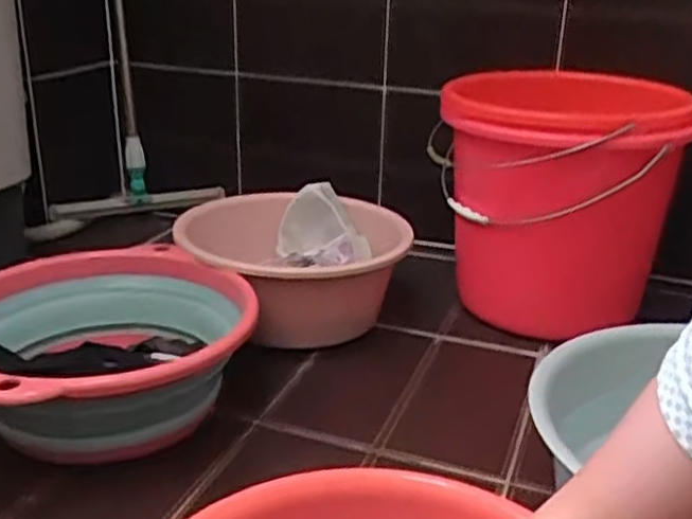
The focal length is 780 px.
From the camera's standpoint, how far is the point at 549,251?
3.355 feet

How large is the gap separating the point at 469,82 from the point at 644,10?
1.262 ft

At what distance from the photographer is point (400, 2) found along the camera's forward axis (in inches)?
52.84

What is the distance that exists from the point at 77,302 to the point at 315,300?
31.2cm

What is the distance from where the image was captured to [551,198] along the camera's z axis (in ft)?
3.289

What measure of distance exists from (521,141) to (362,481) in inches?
21.19

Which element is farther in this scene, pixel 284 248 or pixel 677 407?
pixel 284 248

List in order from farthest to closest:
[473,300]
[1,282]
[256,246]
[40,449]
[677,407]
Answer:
1. [256,246]
2. [473,300]
3. [1,282]
4. [40,449]
5. [677,407]

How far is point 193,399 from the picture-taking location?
832 millimetres

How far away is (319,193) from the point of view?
4.090 ft

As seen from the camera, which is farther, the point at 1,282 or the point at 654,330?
the point at 1,282

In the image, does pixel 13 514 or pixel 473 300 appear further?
pixel 473 300

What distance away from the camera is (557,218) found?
3.293 ft

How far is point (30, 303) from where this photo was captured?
3.211 feet

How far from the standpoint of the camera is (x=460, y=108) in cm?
104.6

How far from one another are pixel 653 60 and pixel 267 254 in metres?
0.735

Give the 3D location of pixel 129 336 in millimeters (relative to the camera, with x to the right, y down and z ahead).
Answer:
(-291, 104, 1047)

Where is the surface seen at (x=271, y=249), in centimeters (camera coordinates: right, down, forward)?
(-12.3, -1.7, 129.1)

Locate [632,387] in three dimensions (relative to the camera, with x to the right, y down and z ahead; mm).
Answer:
(303, 135, 820)

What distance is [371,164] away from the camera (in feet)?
5.647

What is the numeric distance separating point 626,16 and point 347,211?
56.4 centimetres

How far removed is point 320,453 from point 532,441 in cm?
23.9

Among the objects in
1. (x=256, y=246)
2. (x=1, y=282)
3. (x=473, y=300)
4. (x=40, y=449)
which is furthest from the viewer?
(x=256, y=246)
